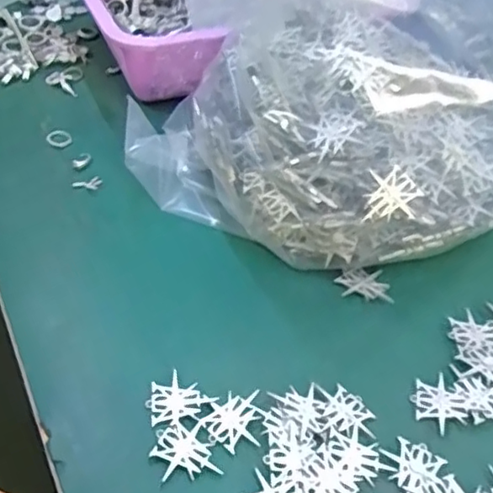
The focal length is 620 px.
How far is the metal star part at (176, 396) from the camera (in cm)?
36.8
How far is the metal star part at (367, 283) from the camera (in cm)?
44.1
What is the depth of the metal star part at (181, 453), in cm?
35.0
